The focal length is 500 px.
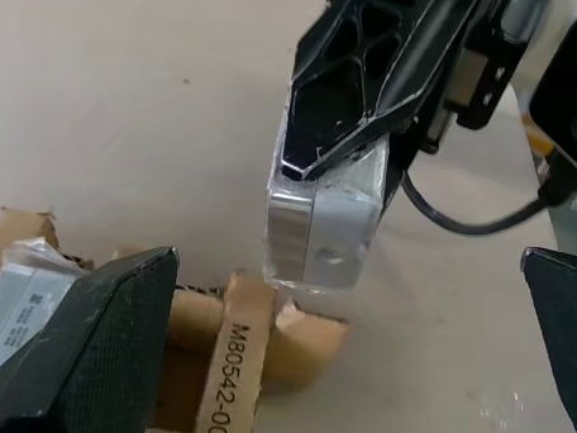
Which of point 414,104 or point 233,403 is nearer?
point 414,104

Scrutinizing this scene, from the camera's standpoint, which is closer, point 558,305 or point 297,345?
point 558,305

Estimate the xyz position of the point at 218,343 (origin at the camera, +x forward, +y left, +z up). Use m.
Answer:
(0.166, 0.023, -0.043)

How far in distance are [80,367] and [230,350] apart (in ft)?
0.35

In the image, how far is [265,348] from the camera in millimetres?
170

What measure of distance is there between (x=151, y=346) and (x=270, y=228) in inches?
1.43

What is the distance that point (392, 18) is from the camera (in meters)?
0.11

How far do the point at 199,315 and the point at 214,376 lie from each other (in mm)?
24

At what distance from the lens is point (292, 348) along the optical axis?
0.618 ft

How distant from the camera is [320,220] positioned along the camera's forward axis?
0.340 ft

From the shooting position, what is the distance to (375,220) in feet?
0.34

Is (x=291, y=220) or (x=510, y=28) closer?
(x=291, y=220)

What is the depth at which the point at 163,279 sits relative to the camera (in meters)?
0.10

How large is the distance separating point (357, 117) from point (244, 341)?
0.322 ft

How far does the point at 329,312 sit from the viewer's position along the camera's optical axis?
0.23m

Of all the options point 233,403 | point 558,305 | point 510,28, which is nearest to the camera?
point 558,305

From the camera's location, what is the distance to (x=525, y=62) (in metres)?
0.14

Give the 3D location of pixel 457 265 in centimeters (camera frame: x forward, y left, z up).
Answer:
(25.7, -8.8, -2.6)

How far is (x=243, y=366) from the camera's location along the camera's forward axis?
0.16 metres

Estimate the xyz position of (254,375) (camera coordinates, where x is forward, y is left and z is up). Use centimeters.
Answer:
(16.3, 1.1, -5.3)

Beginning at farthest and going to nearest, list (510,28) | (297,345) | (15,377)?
1. (297,345)
2. (510,28)
3. (15,377)

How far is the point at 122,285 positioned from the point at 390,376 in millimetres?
162

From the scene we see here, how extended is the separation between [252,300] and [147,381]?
9.5cm
